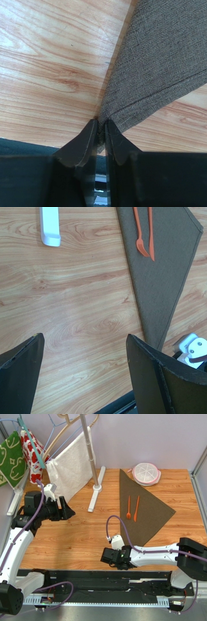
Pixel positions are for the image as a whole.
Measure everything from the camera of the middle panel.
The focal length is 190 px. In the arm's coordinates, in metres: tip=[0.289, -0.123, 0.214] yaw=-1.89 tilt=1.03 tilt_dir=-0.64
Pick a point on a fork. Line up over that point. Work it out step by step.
Fork: pixel (139, 233)
Where the gripper would land: (30, 333)
Error right in the image ~ 0.246 m
Error up in the image ~ 0.237 m
Image right, in the arm's axes = (cos(yaw), sin(yaw)) = (cos(-1.89), sin(-1.89)) = (-0.314, -0.949)
Image up, in the arm's axes = (-sin(yaw), cos(yaw)) = (0.949, -0.314)
Move = error right * image right + error up * image up = 0.246 * (-0.314, -0.949) + 0.237 * (0.949, -0.314) = (0.148, -0.308) m
New position = tip + move = (0.289, -0.123) + (0.148, -0.308) = (0.437, -0.431) m
Length of the move = sqrt(0.148**2 + (-0.308)**2) = 0.342 m
Lined up before moving (within 0.02 m)? 0.342 >= 0.02, so no
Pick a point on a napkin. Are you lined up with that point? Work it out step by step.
Napkin: pixel (164, 273)
Where the gripper would land: (30, 333)
Error right in the image ~ 0.339 m
Error up in the image ~ 0.156 m
Image right, in the arm's axes = (cos(yaw), sin(yaw)) = (cos(-1.89), sin(-1.89)) = (-0.314, -0.949)
Image up, in the arm's axes = (-sin(yaw), cos(yaw)) = (0.949, -0.314)
Move = error right * image right + error up * image up = 0.339 * (-0.314, -0.949) + 0.156 * (0.949, -0.314) = (0.042, -0.371) m
New position = tip + move = (0.289, -0.123) + (0.042, -0.371) = (0.331, -0.494) m
Length of the move = sqrt(0.042**2 + (-0.371)**2) = 0.373 m
Lined up (within 0.02 m)? 0.373 >= 0.02, so no
